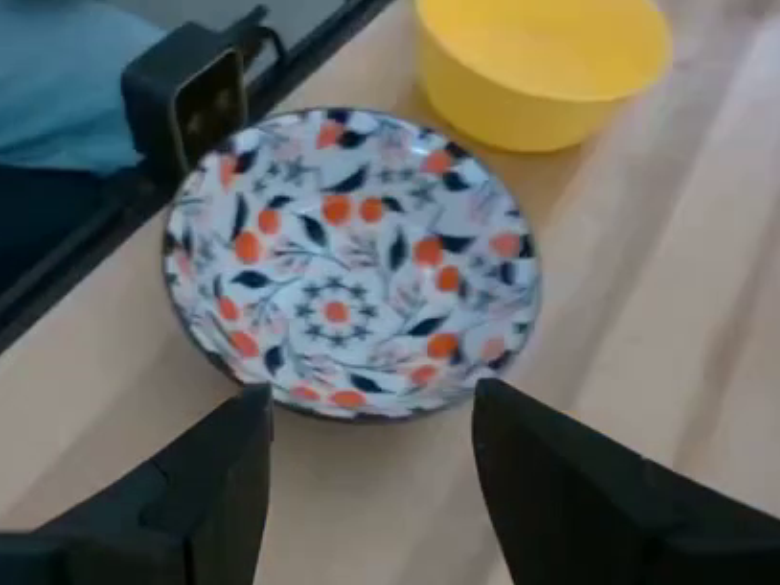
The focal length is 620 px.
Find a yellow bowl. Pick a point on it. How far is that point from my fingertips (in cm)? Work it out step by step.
Where the fingertips would meet: at (368, 404), depth ≈ 10.9 cm
Yellow bowl: at (545, 35), depth ≈ 32.5 cm
Forward = object depth − fingertip depth = 32.5 − 10.9 = 21.6 cm
Right of the fingertips ≈ 11.4 cm
Down from the fingertips ≈ -15.7 cm
Distance = √(forward² + right² + down²) = √(21.6² + 11.4² + (-15.7)²) = 29.0 cm
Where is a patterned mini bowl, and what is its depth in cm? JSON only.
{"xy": [353, 265], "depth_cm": 24.6}
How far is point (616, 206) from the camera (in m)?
0.289
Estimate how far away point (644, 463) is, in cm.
7.4
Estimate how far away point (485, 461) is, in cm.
9.8
